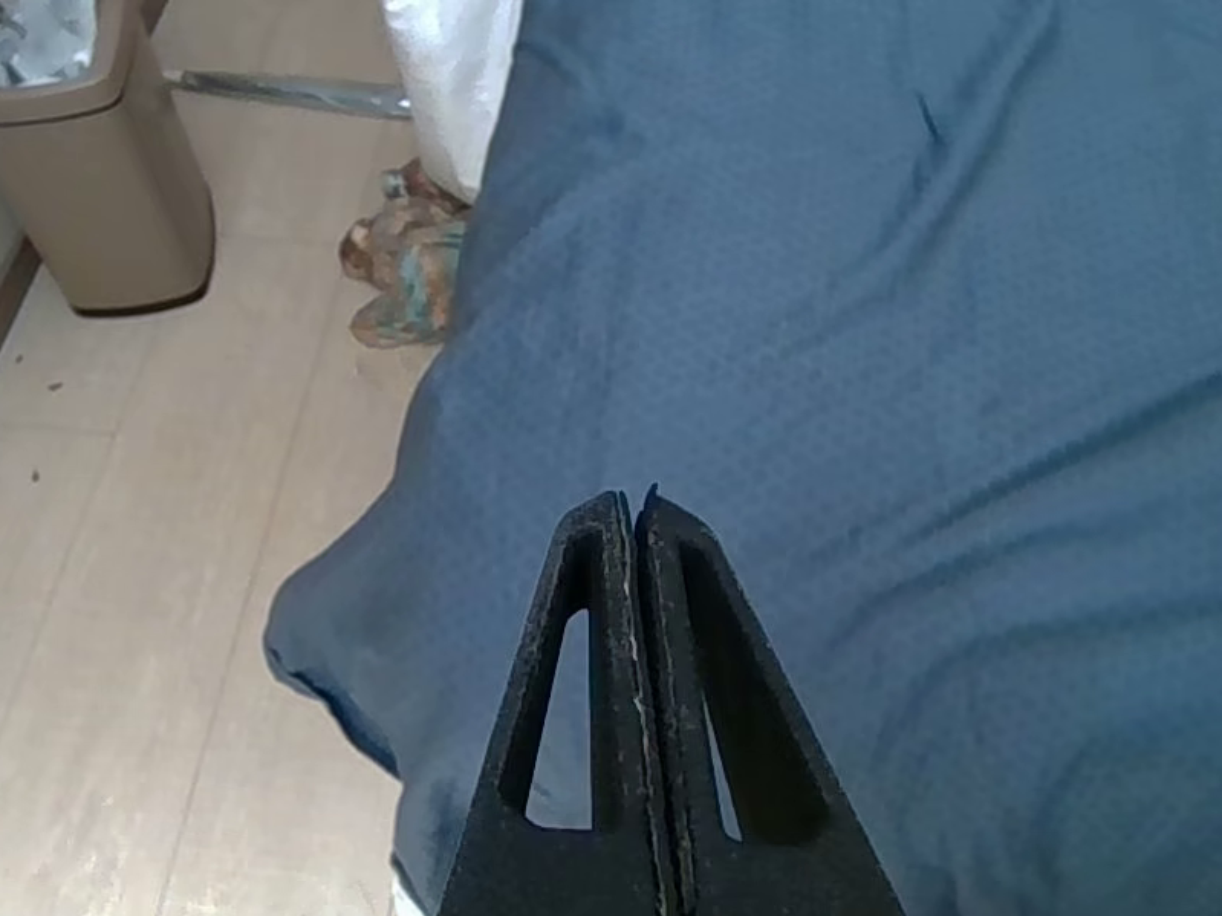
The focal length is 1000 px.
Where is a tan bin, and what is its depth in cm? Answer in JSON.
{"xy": [83, 139], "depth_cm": 110.4}
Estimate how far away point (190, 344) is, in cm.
133.7
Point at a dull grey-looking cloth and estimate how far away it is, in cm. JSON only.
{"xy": [1001, 285], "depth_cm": 41.0}
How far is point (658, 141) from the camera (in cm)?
45.4
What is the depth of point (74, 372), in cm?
132.7
